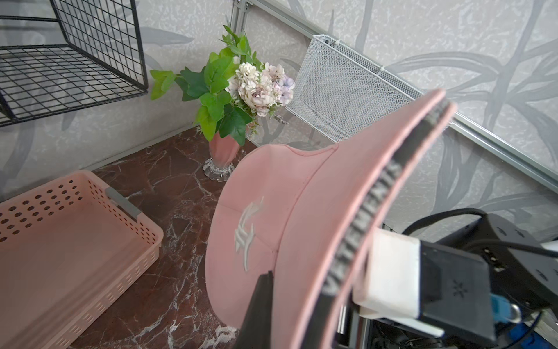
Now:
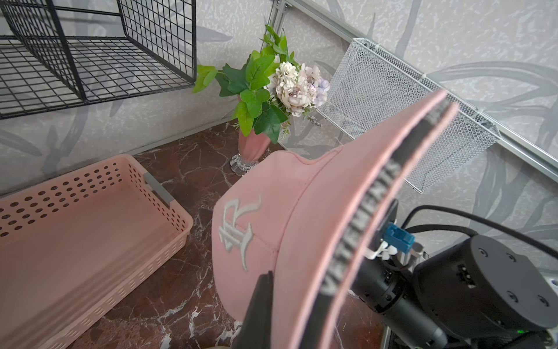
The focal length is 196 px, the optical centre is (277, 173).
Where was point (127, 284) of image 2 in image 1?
[94, 308]
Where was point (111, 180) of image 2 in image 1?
[69, 199]
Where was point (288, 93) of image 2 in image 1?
[251, 94]
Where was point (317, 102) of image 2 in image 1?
[284, 100]
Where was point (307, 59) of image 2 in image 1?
[273, 57]
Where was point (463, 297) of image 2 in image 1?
moved
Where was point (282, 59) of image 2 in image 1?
[242, 60]
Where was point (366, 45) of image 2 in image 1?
[327, 42]
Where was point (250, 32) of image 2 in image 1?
[213, 32]
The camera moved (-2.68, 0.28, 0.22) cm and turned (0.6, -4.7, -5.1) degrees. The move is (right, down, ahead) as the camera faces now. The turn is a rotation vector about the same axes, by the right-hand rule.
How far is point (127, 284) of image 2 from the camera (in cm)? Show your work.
Same point in image 1: (94, 308)
Lens distortion: small, but non-square pixels can throw off triangulation
Depth by eye ~ 29.8 cm
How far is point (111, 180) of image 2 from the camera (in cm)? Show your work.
Same point in image 1: (69, 199)
Lens distortion: small
Corrected for the turn = (69, 199) rotated by (-0.6, 4.7, 5.1) degrees = (99, 182)
Parallax in x = 99 - 111 = -12 px
Pixels from centre = 99 - 277 = -178 px
Depth = (focal length * move right - pixels from centre * move ahead) / parallax = (196 * (-2.68) - (-178) * 0.22) / (-12) = (-525.28 - (-39.16)) / (-12) = -486.12 / (-12) = 40.5 cm
